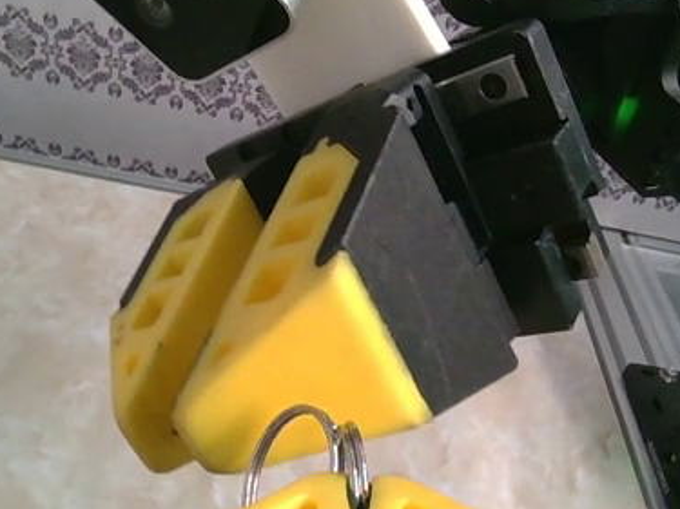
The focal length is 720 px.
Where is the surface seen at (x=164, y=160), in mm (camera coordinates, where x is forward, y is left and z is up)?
(732, 179, 96)

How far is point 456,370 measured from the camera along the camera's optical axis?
13.2 centimetres

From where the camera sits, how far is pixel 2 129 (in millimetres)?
723

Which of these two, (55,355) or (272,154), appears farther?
(55,355)

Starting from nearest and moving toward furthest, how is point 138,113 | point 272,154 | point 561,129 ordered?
point 561,129, point 272,154, point 138,113

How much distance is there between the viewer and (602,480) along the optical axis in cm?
47.6

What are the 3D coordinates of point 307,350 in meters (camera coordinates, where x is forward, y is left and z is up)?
(0.116, 0.005, -0.016)

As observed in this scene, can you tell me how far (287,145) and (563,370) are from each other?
44.5 centimetres

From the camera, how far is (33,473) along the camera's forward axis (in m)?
0.404

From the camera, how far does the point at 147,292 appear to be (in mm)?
150

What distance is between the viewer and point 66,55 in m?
0.675

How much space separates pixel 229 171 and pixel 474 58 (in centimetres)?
7.0

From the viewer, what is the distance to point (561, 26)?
21.9cm

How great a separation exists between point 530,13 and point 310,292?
130mm

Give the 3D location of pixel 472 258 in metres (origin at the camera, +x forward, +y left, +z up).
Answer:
(0.148, -0.028, -0.001)

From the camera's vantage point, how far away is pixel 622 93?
238 mm

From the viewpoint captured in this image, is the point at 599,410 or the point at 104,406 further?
the point at 599,410

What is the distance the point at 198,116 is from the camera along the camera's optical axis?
70.2 centimetres

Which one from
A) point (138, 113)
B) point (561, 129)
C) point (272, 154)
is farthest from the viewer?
point (138, 113)

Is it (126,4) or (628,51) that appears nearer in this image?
(126,4)

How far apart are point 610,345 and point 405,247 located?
52.0cm

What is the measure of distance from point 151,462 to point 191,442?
0.017 metres
